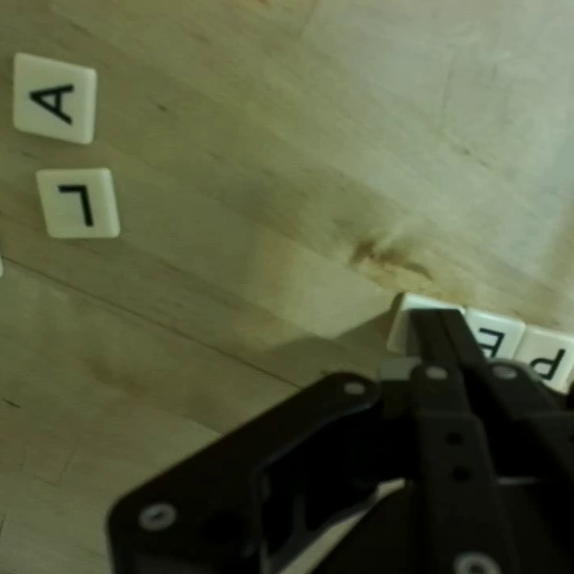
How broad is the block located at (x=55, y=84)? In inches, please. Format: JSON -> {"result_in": 0.8}
